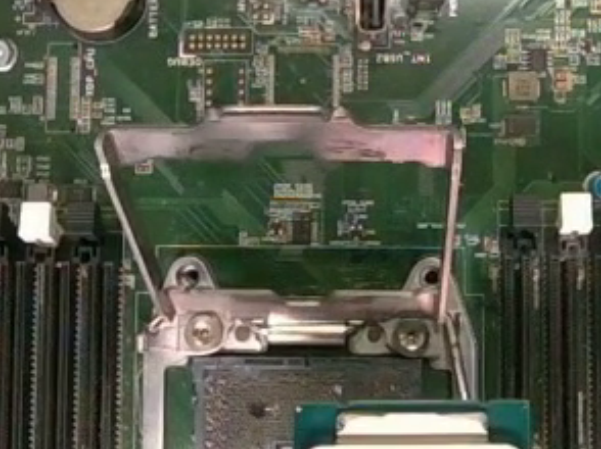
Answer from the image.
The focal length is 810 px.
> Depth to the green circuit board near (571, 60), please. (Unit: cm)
Estimated at 18.3 cm.
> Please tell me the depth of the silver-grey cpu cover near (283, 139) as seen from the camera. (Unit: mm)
It's 189 mm away.
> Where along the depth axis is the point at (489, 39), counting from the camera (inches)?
It's about 7.3 in away.
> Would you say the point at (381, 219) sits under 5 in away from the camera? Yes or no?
No
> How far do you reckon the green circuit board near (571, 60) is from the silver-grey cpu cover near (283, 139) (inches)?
Roughly 2.7 in.
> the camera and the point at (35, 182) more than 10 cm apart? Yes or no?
Yes
